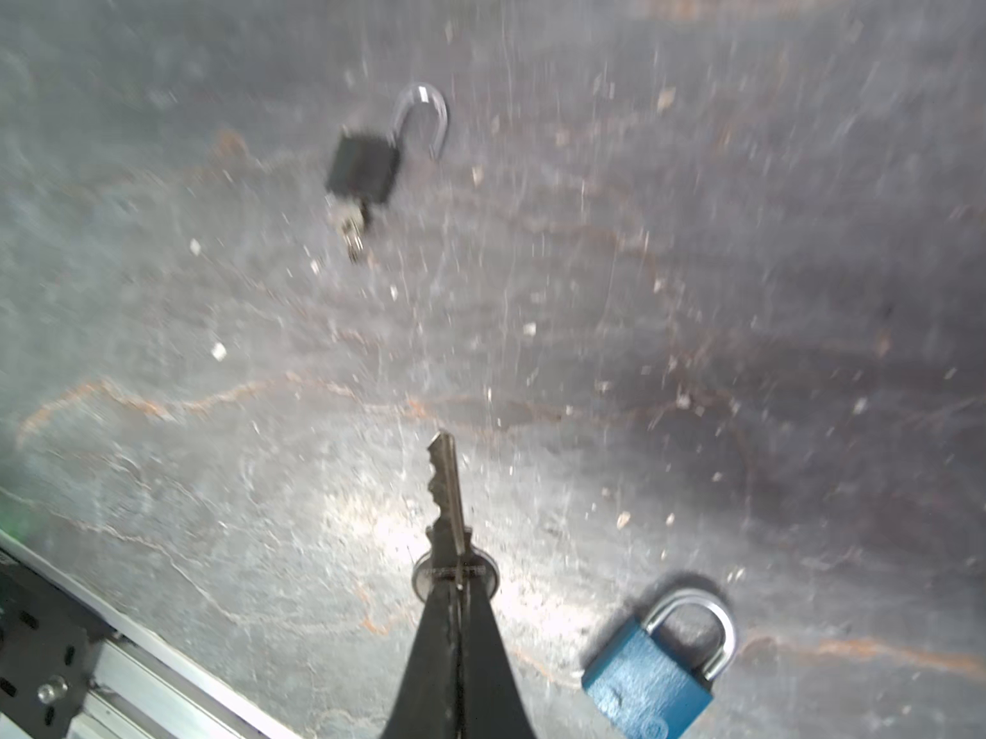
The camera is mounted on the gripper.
**In terms of depth, which comes first from the camera: the lock near x=365, y=164 or the blue padlock?**
The blue padlock.

**What length does the blue padlock have?**
Around 6.3 cm.

